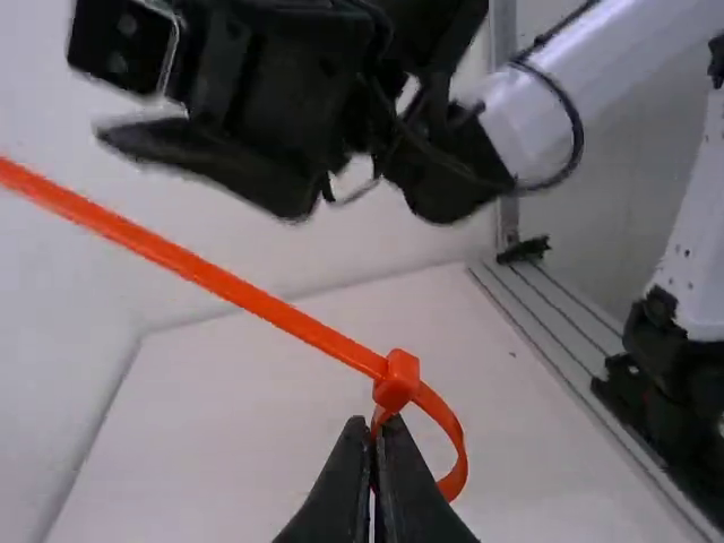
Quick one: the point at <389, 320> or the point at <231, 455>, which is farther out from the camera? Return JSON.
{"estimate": "point at <389, 320>"}
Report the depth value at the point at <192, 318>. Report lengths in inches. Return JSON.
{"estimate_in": 36.6}
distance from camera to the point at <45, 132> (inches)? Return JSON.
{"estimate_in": 28.8}
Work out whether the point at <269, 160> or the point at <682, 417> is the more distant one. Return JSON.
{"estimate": "point at <682, 417>"}
